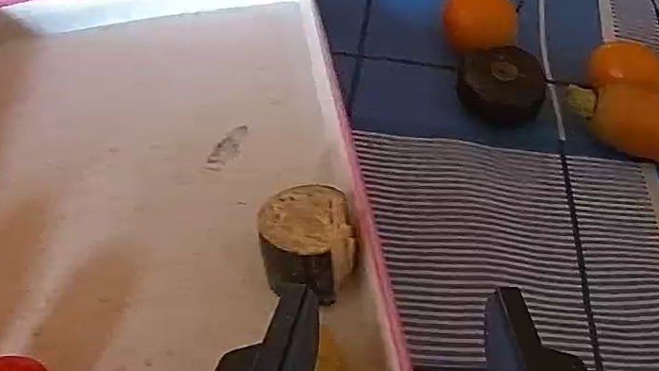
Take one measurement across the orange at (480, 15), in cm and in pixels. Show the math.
Real size ~ 3.6 cm
Edge pixels: (443, 21), (516, 10)
Size in pixels = sqrt((516 - 443)**2 + (21 - 10)**2) = 74 px
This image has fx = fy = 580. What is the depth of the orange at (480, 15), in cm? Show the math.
Depth = focal length * real size / size in pixels = 580 * 3.6 / 74 = 28.2 cm
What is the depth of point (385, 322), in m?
0.15
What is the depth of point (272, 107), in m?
0.24
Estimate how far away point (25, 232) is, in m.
0.19
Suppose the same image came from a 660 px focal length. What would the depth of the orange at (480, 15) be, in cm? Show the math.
Depth = focal length * real size / size in pixels = 660 * 3.6 / 74 = 32.1 cm
